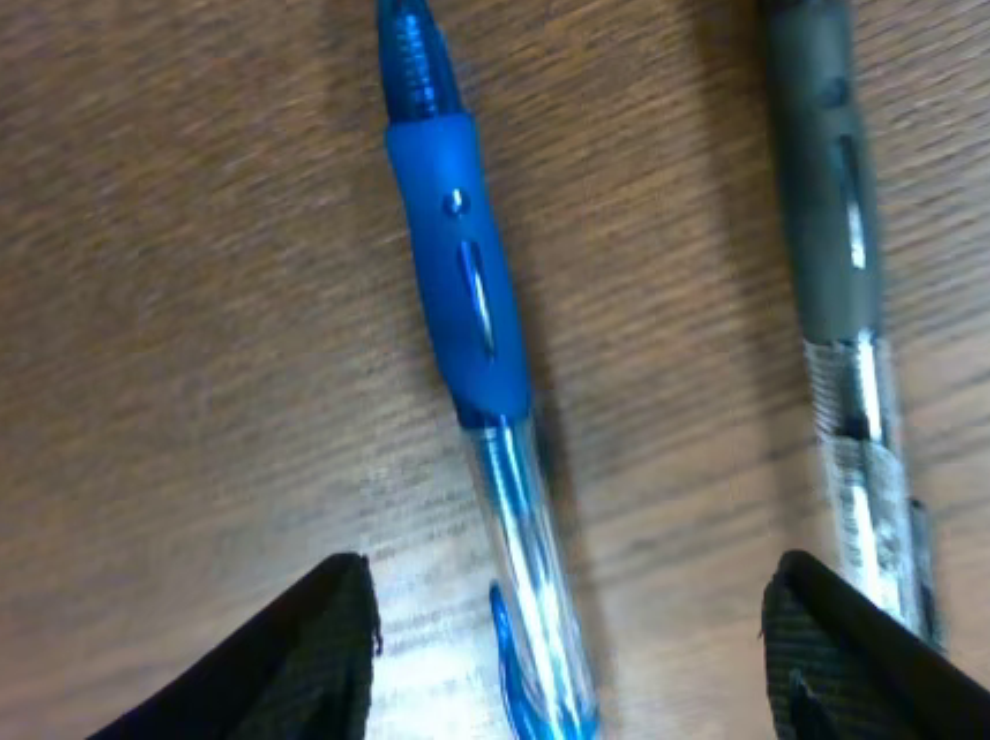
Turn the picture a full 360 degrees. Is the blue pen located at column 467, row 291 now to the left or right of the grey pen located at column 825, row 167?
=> left
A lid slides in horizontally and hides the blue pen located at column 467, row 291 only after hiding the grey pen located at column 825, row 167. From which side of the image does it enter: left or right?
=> right
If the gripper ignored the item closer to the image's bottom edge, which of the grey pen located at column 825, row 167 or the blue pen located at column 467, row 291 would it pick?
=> the grey pen
